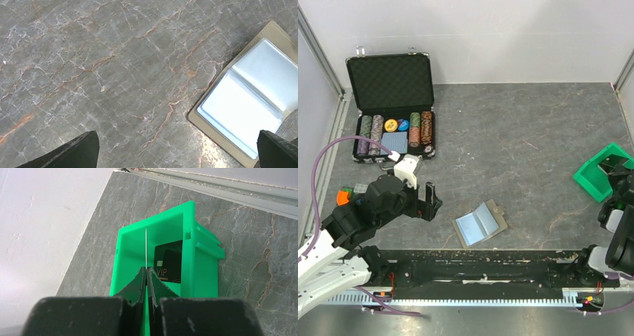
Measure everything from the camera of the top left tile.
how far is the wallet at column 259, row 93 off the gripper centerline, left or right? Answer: With respect to the gripper tips, the lateral displacement of the wallet at column 259, row 93 is 9.9 cm to the right.
